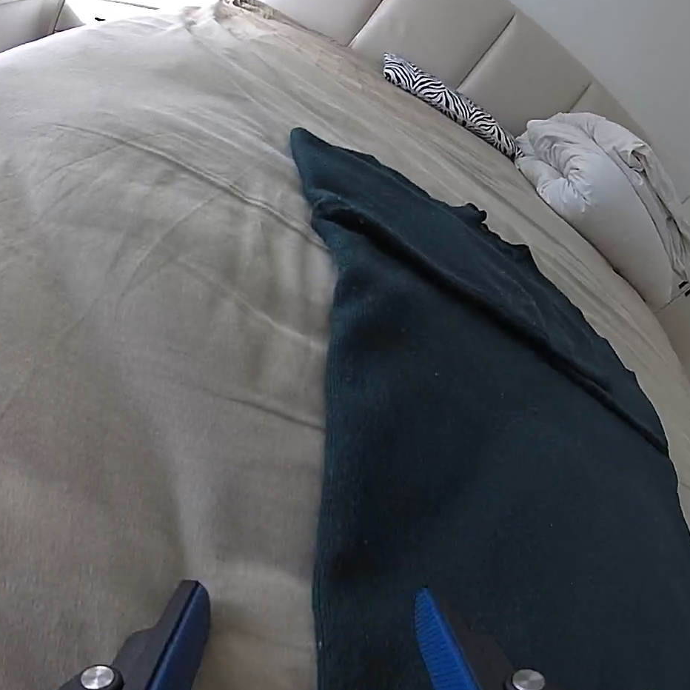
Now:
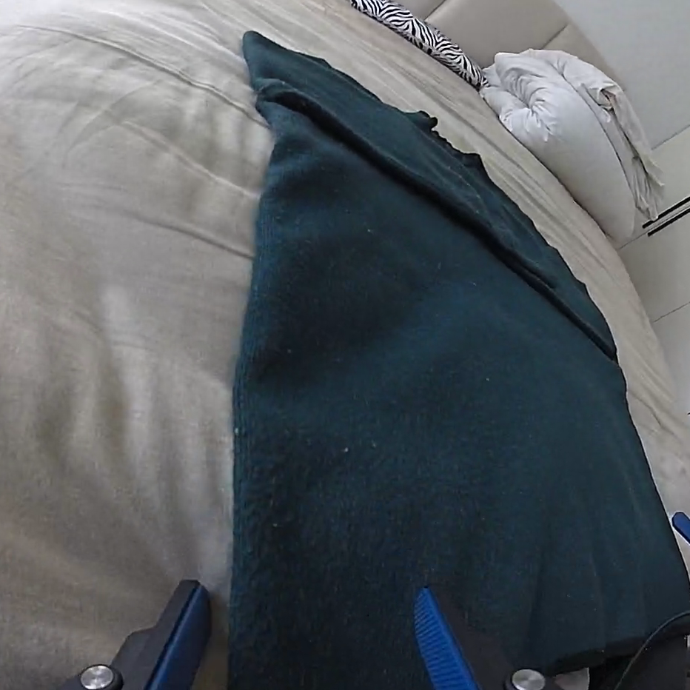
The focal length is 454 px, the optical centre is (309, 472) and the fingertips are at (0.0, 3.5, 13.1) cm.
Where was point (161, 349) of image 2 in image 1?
[235, 551]
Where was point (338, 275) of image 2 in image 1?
[409, 437]
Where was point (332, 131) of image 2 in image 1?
[391, 252]
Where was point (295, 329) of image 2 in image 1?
[370, 515]
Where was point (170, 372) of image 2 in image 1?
[246, 580]
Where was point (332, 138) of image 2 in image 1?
[393, 262]
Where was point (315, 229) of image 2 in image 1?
[384, 387]
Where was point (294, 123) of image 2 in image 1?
[355, 251]
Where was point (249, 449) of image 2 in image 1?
[333, 662]
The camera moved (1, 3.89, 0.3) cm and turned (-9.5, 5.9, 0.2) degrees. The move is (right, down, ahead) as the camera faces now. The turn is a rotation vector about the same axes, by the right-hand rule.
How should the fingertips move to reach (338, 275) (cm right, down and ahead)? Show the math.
Match in image 1: (409, 437)
Lens distortion: too large to triangulate
Estimated depth ≈ 17.8 cm
Right of the camera ≈ 1.2 cm
Down from the camera ≈ -8.3 cm
From the fingertips = (right, down, depth) − fingertips = (1.2, -8.3, 17.8) − (0.0, 3.5, 13.1) = (1.2, -11.8, 4.7) cm
Between the fingers? no
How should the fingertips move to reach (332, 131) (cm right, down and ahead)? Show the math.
Match in image 1: (391, 252)
Lens distortion: too large to triangulate
Estimated depth ≈ 22.6 cm
Right of the camera ≈ 1.4 cm
Down from the camera ≈ -21.5 cm
From the fingertips = (right, down, depth) − fingertips = (1.4, -21.5, 22.6) − (0.0, 3.5, 13.1) = (1.4, -25.0, 9.5) cm
Between the fingers? no
